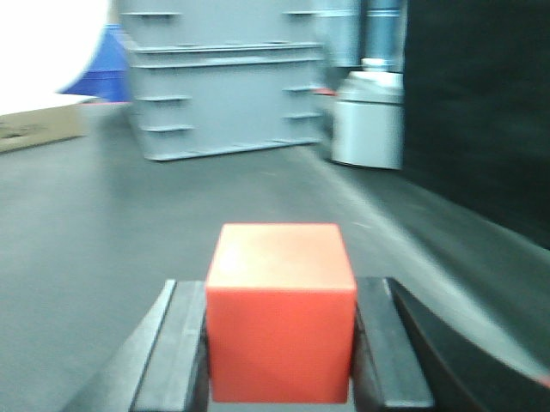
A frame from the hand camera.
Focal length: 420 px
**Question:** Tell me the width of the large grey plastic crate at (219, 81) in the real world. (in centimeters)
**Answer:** I'd put it at 22.5 centimeters.

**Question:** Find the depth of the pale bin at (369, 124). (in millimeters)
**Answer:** About 865 millimeters.

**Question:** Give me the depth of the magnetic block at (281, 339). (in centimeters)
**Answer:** 9.5 centimeters, roughly.

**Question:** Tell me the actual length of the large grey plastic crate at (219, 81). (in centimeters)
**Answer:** Approximately 39.9 centimeters.

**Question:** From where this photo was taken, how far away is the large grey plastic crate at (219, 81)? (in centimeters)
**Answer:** It's 90.4 centimeters away.

